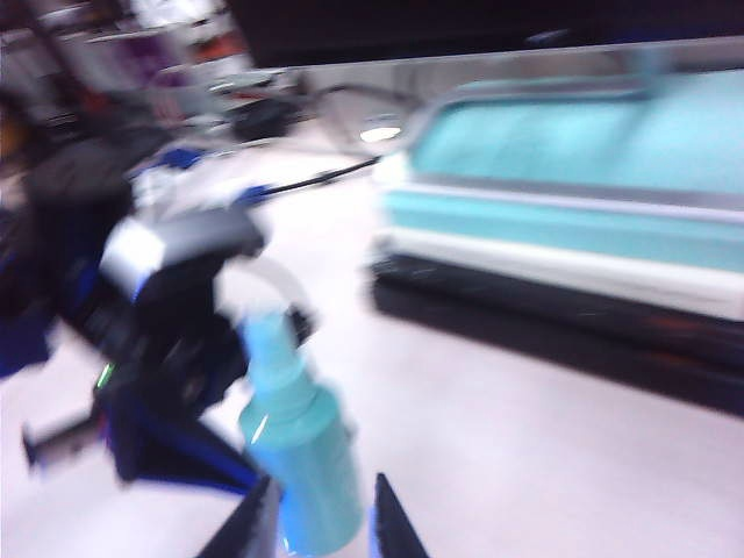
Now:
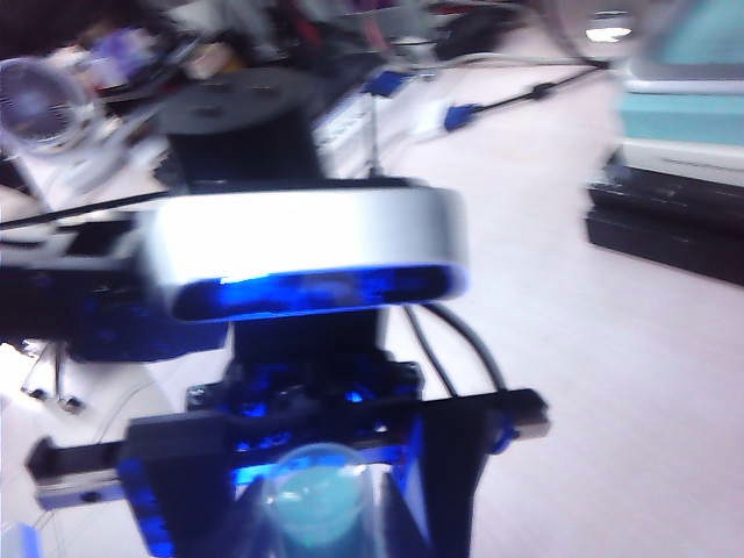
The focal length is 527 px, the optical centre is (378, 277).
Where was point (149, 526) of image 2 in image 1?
moved
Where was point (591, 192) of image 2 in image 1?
[373, 269]
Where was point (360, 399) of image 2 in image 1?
moved
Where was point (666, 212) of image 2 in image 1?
[430, 286]
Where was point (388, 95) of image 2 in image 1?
[187, 169]
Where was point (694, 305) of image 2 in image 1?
[456, 360]
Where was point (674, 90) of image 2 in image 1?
[427, 190]
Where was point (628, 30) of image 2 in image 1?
[398, 130]
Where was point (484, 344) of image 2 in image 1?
hidden
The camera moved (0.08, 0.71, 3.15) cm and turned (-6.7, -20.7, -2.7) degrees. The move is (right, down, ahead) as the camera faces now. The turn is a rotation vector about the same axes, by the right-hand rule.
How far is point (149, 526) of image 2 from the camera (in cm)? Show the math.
Match in image 1: it moved, so can't triangulate
Estimated depth ≈ 13.5 cm
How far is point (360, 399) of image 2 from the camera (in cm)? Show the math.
Match in image 1: it moved, so can't triangulate
Estimated depth ≈ 15.9 cm
